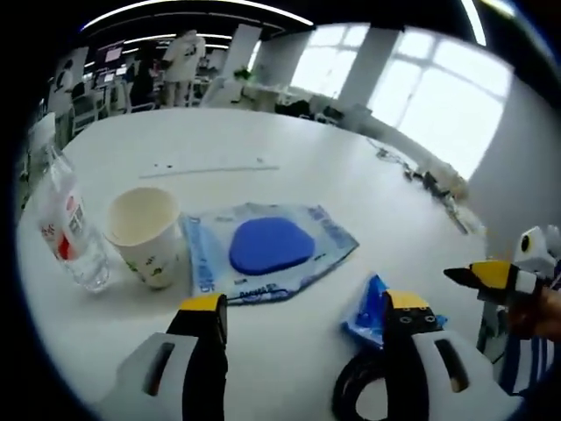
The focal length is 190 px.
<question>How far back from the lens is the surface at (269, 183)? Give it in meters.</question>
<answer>0.344</answer>
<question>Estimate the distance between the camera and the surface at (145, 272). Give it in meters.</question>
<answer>0.113</answer>
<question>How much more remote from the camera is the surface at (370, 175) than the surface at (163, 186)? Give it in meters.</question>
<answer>0.333</answer>
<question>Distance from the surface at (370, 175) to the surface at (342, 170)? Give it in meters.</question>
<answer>0.126</answer>
